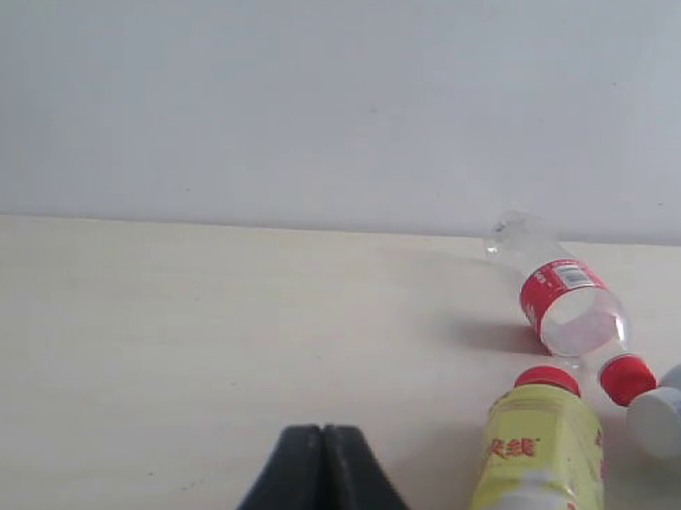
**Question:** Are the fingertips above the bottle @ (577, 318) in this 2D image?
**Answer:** no

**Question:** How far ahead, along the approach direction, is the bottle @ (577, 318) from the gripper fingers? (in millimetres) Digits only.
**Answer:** 354

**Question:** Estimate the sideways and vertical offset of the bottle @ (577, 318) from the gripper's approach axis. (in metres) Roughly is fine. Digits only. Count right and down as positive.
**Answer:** (0.18, 0.12)

